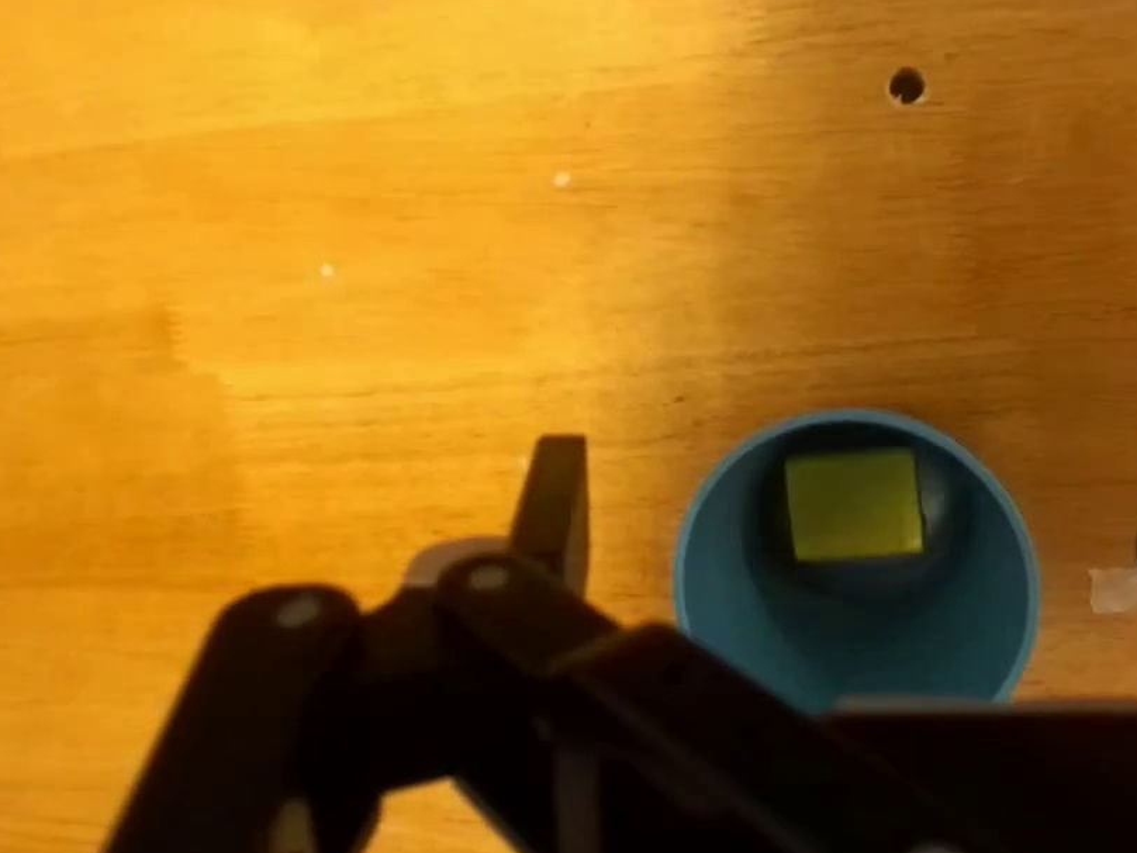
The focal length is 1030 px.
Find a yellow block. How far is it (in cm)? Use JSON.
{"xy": [854, 503], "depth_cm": 26.5}
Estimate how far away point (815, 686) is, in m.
0.235
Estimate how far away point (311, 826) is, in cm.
8.4
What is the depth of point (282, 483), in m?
0.346
